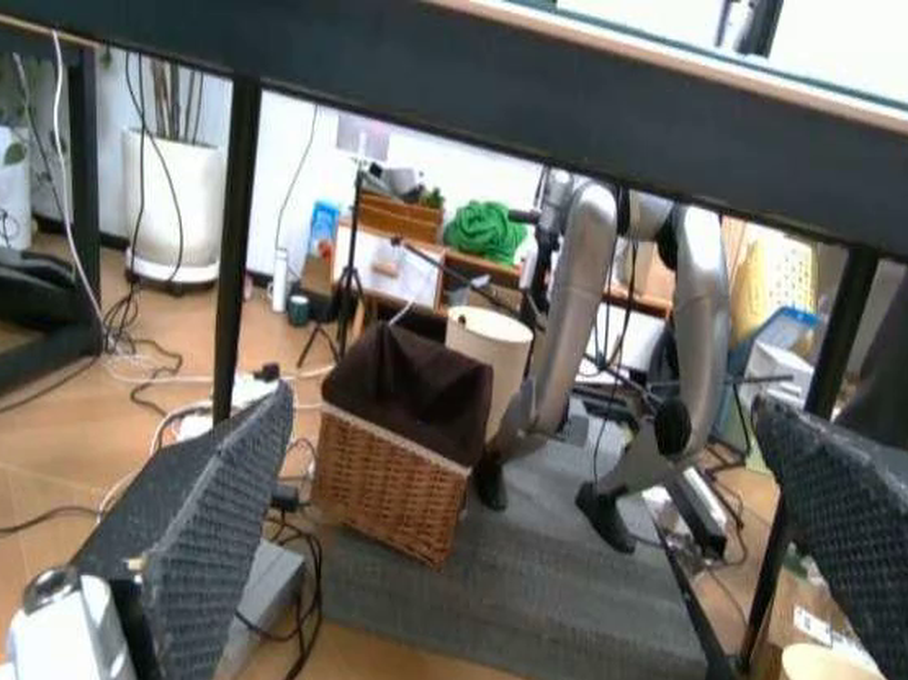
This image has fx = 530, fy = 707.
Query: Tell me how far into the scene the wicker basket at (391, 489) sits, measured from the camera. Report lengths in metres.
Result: I'd estimate 1.030 metres.
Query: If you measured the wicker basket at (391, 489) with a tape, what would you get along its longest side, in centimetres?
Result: About 28.9 centimetres, I think.
